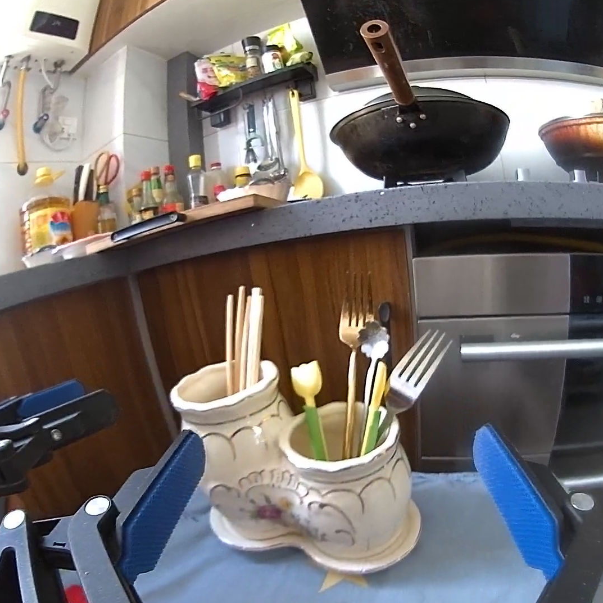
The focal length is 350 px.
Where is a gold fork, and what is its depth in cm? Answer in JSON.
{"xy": [357, 305], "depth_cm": 28.7}
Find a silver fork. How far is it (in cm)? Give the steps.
Pixel: (417, 366)
Edges: (390, 374), (420, 393)
Span in the image = √((420 - 390)² + (393 - 374)²) = 36 px
Real span ≈ 2.3 cm
Depth = focal length × real span / span in the image = 350 × 2.3 / 36 = 22.4 cm
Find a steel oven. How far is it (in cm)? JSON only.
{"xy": [582, 373], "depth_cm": 38.0}
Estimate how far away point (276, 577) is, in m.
0.225
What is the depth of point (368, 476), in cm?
19.8
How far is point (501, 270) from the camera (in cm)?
37.6
